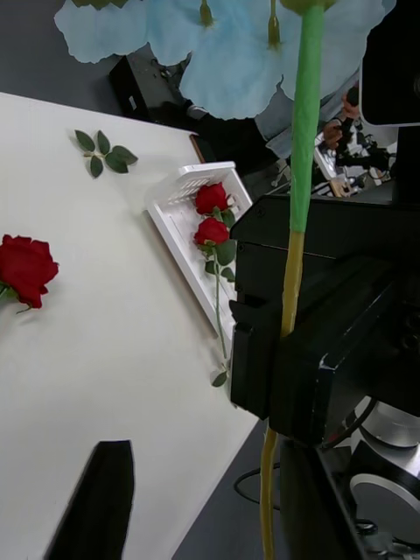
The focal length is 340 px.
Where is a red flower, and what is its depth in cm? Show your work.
Location: (26, 267)
Opposite edges: (18, 295), (33, 241)
Size in the image = sqrt((33 - 18)^2 + (295 - 241)^2) = 56 px
Physical size: about 6.5 cm
Depth = focal length * physical size / size in the image = 340 * 6.5 / 56 = 39.5 cm
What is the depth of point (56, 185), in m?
0.552
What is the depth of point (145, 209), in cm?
70.6
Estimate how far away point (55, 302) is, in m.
0.475
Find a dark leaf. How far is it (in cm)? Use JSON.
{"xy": [85, 141], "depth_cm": 63.0}
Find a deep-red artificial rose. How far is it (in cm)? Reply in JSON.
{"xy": [214, 230], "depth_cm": 75.6}
